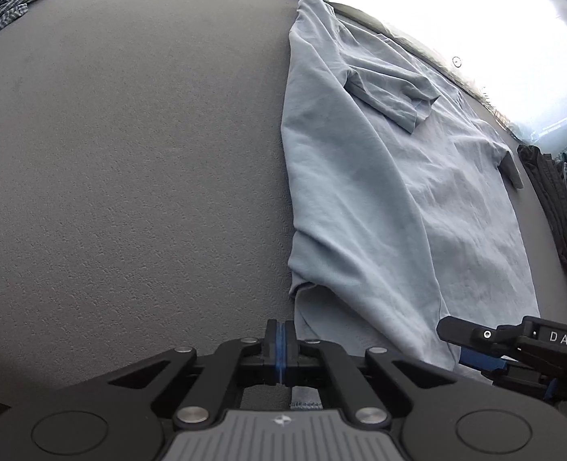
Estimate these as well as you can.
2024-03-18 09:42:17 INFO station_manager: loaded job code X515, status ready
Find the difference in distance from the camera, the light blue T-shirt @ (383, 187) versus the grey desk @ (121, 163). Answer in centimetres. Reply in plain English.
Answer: The depth offset of the light blue T-shirt @ (383, 187) relative to the grey desk @ (121, 163) is 5.1 cm.
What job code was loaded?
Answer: The job code loaded was X515.
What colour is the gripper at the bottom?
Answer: Black
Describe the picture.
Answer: A pale blue-grey garment lies partly folded on a grey surface, with a black gripper at the bottom and another black gripper device at the right.
